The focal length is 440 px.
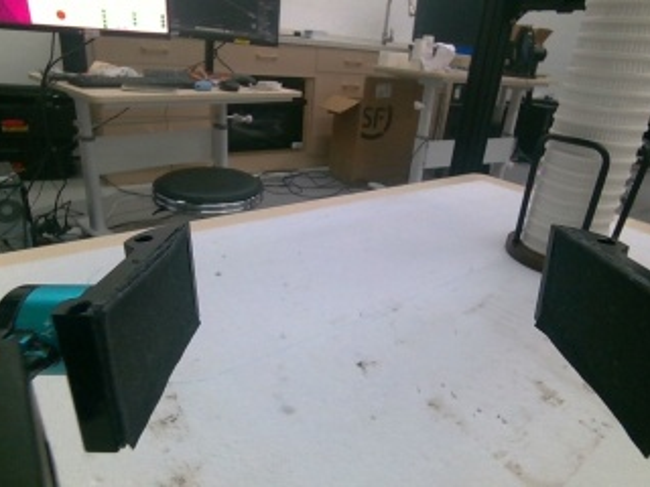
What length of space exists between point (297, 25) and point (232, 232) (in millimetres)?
2997

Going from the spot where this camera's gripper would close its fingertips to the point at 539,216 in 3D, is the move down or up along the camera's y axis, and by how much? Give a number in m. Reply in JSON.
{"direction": "up", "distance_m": 0.035}

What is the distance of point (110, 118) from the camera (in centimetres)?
205.0

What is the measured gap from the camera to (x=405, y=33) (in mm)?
3536

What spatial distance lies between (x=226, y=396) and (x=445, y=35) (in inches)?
116.47

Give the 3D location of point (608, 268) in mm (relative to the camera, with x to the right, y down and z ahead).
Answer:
(50, 5, 78)

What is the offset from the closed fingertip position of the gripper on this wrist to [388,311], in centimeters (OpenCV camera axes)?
(4.0, 4.6, 23.1)

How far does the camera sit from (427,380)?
0.903ft

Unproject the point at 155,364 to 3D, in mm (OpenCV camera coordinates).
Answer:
(-31, 22, 80)

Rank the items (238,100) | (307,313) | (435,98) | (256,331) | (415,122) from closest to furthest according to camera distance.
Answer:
(256,331) < (307,313) < (238,100) < (435,98) < (415,122)

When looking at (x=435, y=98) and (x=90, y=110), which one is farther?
(x=435, y=98)

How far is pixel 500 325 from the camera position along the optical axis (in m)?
0.339

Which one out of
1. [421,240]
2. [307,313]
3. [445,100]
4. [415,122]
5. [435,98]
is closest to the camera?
[307,313]

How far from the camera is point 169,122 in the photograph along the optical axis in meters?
2.194

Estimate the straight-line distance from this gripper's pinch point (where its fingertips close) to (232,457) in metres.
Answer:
0.151

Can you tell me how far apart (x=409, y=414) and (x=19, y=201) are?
162.3cm

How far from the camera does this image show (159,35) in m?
1.623

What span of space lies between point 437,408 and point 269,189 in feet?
7.938

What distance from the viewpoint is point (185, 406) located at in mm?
242

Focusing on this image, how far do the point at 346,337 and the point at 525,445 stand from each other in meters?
0.126

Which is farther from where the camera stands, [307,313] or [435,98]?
[435,98]

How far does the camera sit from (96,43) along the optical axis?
2139 millimetres

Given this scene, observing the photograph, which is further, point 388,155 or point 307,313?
point 388,155

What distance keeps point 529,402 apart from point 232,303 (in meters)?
0.213

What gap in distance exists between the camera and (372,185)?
2.758 metres

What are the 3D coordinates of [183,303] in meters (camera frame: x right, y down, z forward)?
(-0.030, 0.013, 0.094)

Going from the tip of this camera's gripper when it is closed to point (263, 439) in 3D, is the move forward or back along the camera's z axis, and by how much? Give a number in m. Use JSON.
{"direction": "forward", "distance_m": 0.113}
